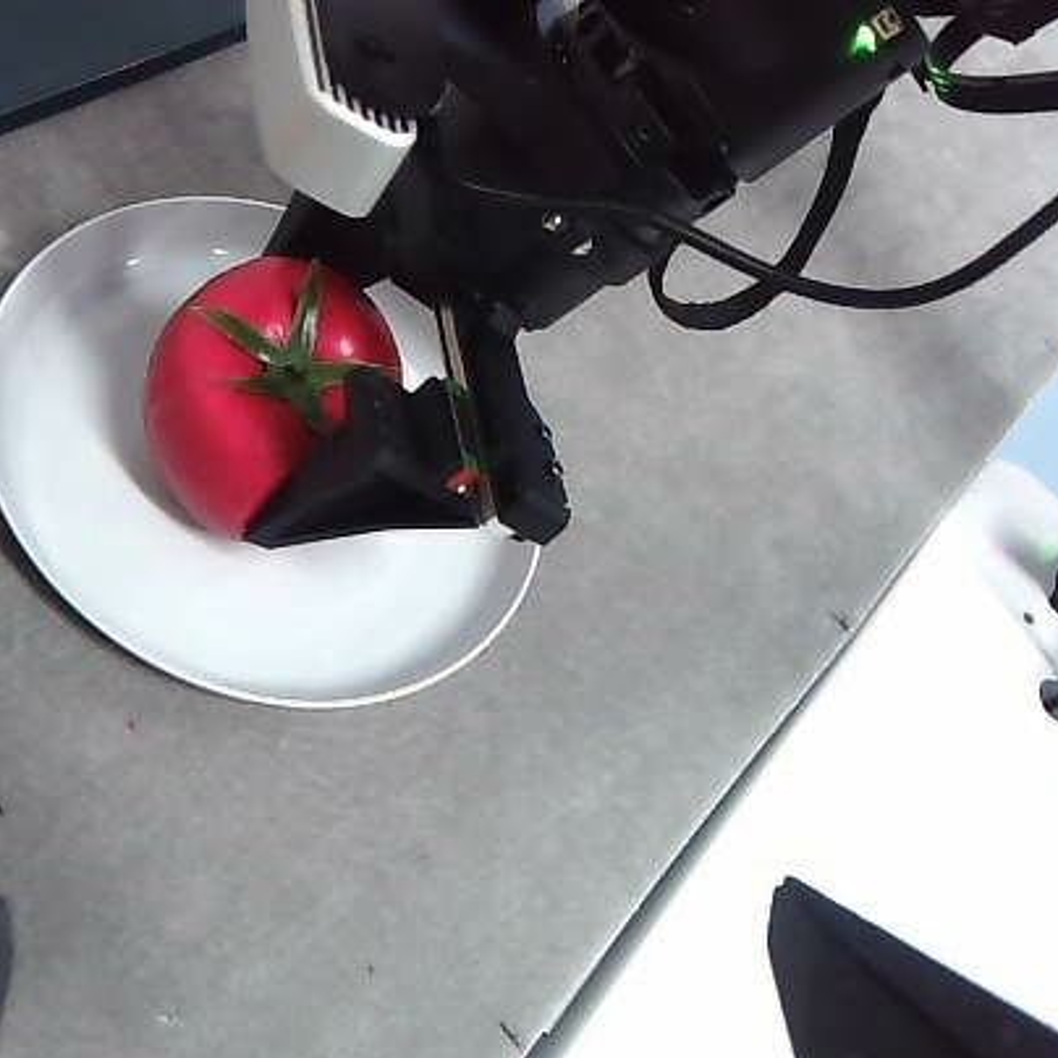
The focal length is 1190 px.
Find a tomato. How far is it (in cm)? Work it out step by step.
Location: (250, 367)
Edges: (163, 471), (346, 284)
Apparent size = √((346 − 163)² + (471 − 284)²) = 262 px
Real size ≈ 7.7 cm
Distance = focal length × real size ÷ apparent size = 1190 × 7.7 ÷ 262 = 35.0 cm
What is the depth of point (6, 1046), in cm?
29.6
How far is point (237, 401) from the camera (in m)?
0.336
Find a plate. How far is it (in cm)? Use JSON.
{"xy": [354, 621], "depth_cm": 37.9}
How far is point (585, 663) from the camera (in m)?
0.411
